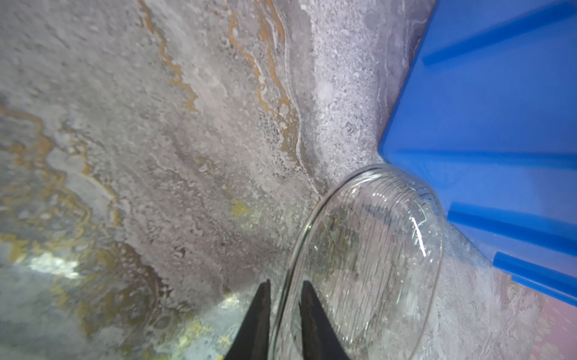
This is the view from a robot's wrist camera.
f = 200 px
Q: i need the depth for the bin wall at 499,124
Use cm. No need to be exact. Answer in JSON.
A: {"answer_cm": 9}
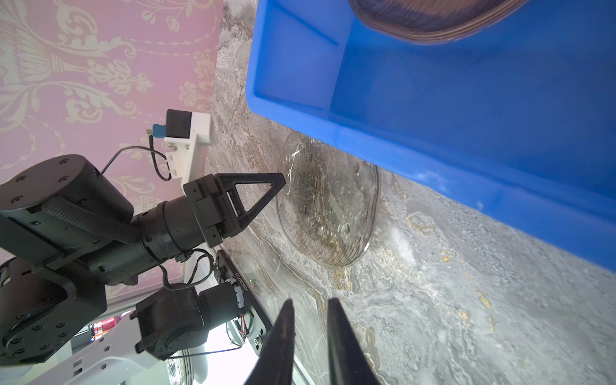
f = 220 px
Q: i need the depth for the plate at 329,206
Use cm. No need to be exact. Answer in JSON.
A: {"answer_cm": 25}
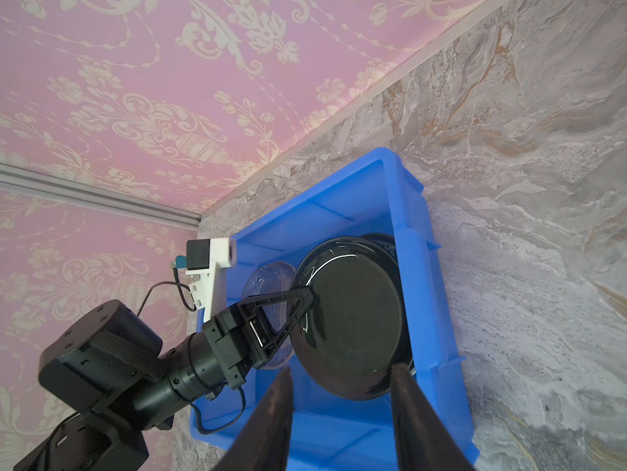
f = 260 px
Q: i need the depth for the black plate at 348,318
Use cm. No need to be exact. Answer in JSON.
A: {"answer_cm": 29}
